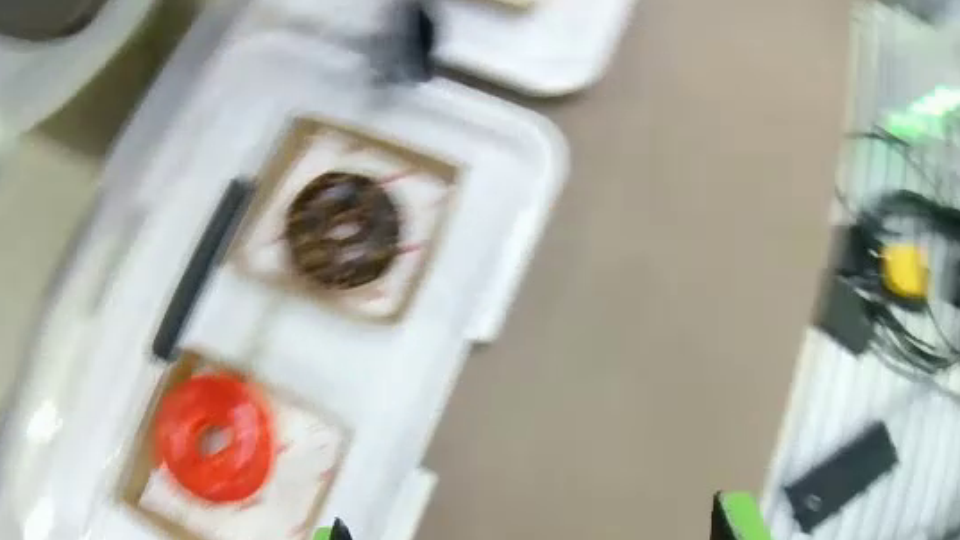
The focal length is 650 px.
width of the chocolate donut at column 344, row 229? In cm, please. Approximately 8.4 centimeters
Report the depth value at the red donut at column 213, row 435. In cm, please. Approximately 42.9 centimeters
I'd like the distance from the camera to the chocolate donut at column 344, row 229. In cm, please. Approximately 45.9 centimeters
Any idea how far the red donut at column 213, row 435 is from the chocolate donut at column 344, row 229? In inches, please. Approximately 6.9 inches
